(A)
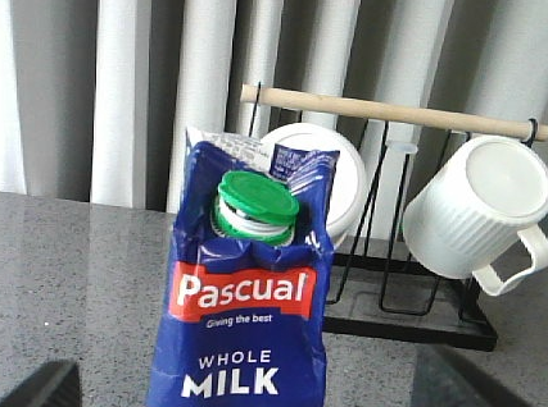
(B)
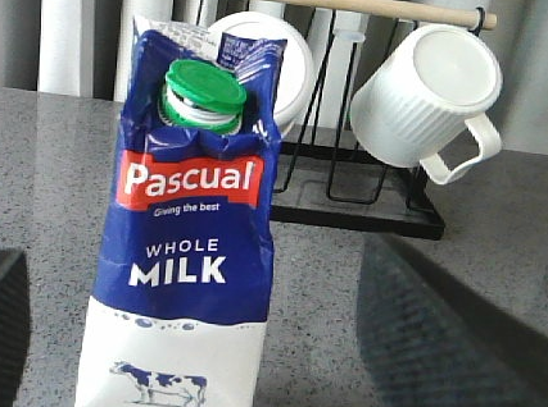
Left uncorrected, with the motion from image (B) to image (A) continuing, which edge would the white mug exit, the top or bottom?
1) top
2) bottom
2)
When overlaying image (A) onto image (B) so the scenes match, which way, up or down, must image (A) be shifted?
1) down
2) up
2)
